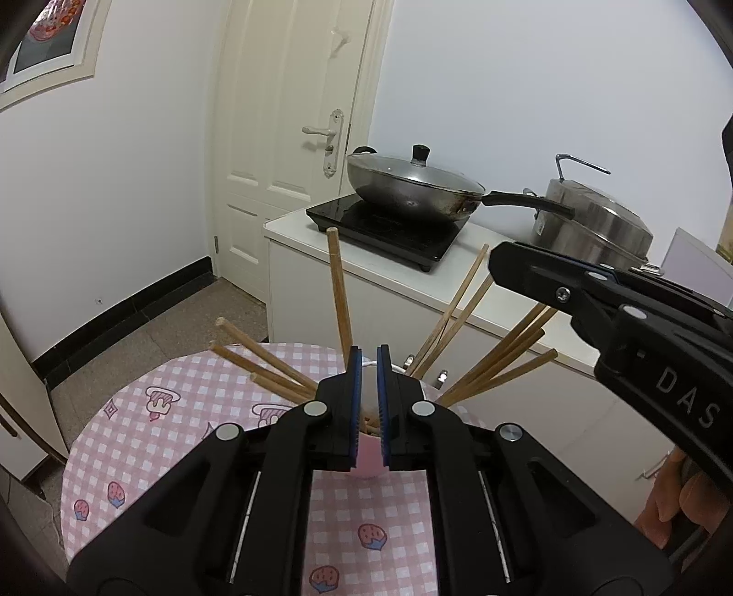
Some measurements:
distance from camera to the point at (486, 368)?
About 15.5 cm

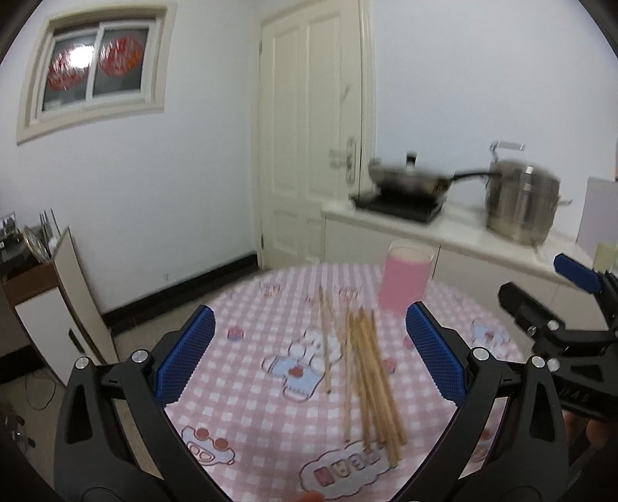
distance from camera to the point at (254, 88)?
About 146.9 cm

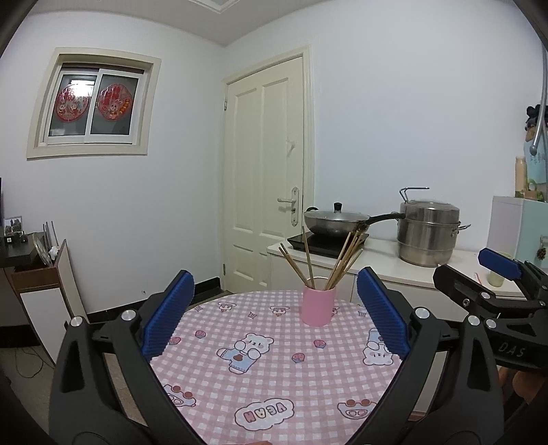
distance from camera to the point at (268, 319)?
About 49.2 cm

